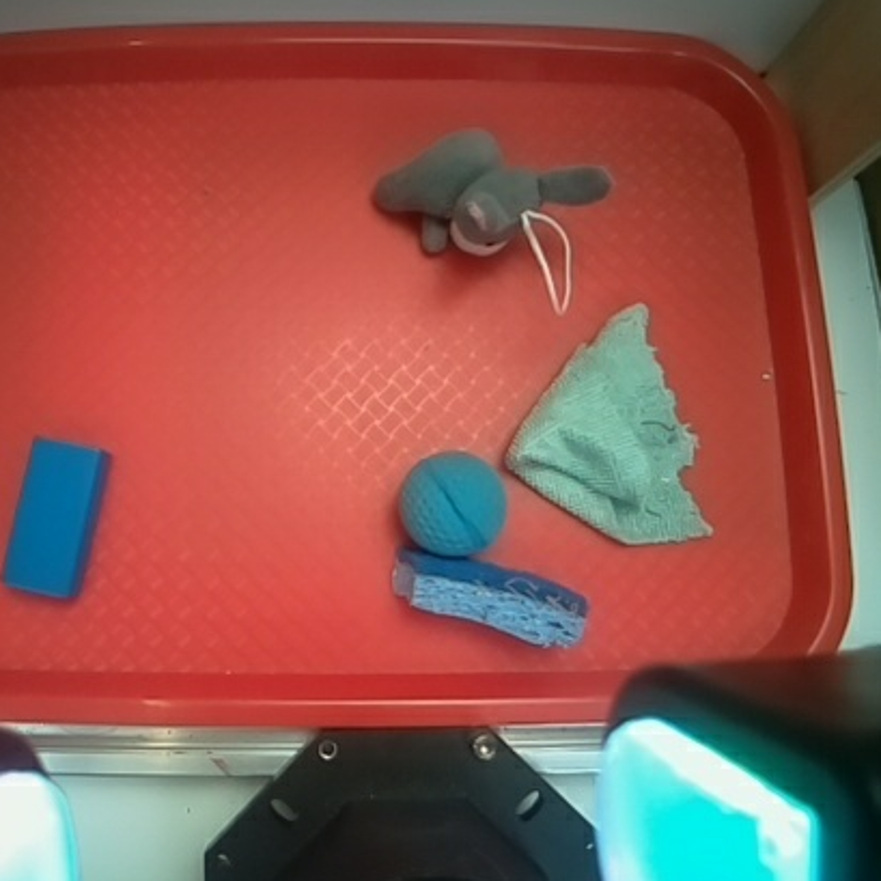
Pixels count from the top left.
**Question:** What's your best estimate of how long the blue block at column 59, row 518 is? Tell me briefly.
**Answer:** 6 centimeters or so.

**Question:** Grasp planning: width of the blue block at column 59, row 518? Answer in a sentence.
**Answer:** I'd put it at 3 centimeters.

